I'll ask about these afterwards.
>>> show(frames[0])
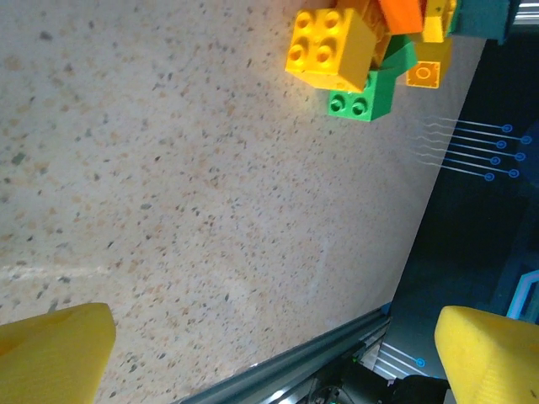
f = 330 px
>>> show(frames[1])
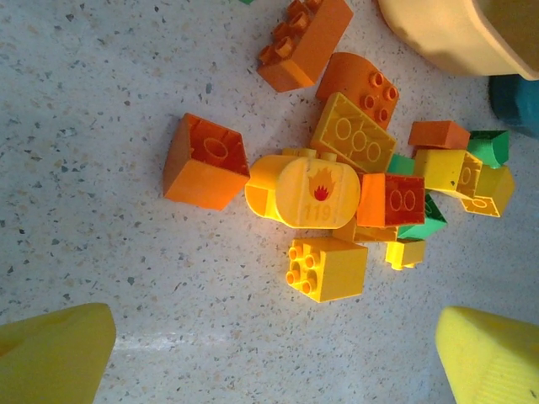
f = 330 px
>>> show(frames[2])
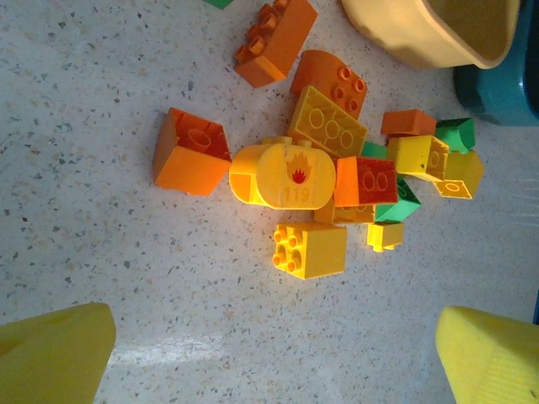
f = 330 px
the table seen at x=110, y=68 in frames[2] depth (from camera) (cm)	16.2
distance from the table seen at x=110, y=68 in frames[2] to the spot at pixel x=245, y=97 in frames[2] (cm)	7.9
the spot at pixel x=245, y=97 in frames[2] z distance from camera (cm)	20.7
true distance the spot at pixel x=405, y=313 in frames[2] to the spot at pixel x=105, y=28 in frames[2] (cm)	35.1
